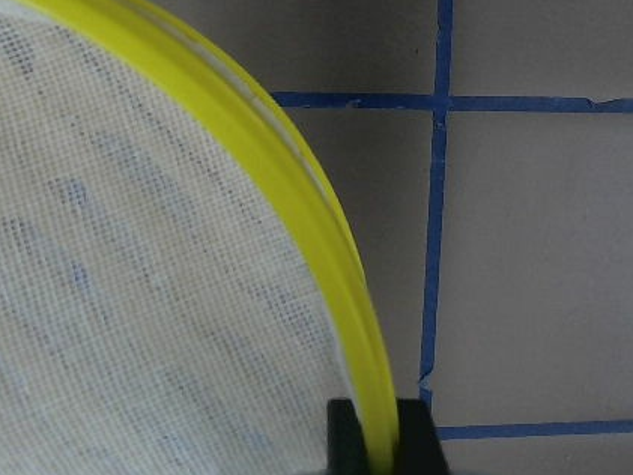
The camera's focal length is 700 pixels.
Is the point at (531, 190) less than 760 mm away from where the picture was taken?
yes
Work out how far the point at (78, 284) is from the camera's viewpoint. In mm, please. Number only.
166
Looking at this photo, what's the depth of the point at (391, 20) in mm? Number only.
444
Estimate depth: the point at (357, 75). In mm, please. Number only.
451
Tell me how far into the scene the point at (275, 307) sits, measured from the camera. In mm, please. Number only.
164
